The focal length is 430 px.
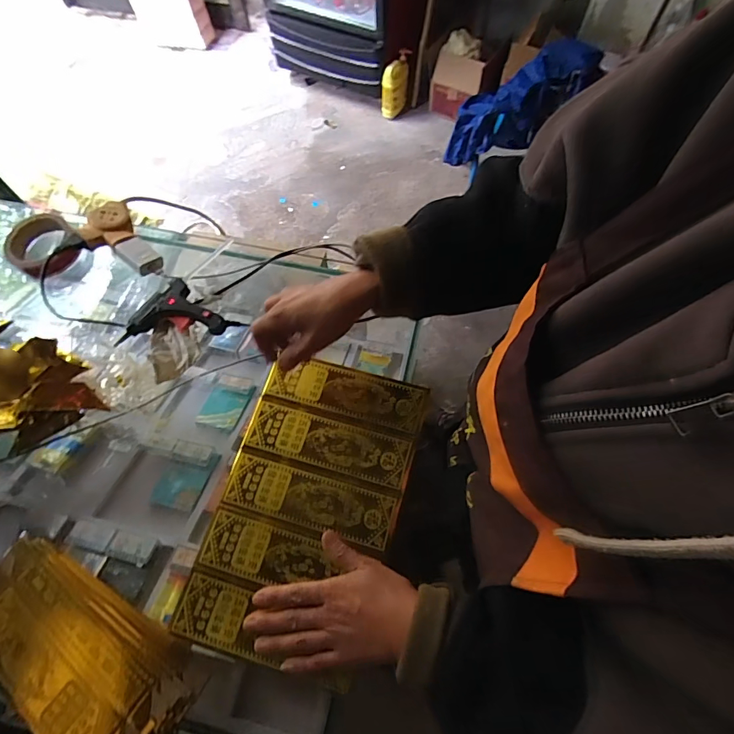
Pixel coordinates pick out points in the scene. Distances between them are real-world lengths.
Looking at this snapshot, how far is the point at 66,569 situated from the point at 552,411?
525mm

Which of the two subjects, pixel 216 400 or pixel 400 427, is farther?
pixel 216 400

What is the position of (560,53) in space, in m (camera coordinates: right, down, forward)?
(0.564, -0.911, 1.241)

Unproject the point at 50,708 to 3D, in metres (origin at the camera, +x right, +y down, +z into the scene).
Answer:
(-0.302, 0.326, 0.407)

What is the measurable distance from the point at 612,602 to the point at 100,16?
9.597ft

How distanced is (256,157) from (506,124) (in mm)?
984

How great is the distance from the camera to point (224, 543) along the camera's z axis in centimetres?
45.4

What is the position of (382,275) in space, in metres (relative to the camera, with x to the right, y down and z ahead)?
(0.014, -0.086, 0.402)

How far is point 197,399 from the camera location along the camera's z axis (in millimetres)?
693

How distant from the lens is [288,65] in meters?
1.820

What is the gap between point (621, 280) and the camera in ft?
0.760

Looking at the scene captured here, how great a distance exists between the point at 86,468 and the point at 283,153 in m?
1.548

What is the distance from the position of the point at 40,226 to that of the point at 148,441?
1.168ft

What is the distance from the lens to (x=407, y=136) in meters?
1.809

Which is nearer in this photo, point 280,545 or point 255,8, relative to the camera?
point 280,545

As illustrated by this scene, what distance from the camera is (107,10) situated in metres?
2.023

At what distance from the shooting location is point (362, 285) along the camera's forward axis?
40.4 cm

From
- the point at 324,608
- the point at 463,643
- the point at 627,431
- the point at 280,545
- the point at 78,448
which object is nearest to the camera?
the point at 627,431

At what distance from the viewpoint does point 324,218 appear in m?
1.659

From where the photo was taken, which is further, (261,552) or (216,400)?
(216,400)

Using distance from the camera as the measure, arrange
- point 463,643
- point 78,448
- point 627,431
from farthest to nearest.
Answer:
point 78,448
point 463,643
point 627,431

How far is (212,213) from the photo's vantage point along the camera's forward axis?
1665 millimetres

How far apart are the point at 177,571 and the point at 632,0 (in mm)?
2237
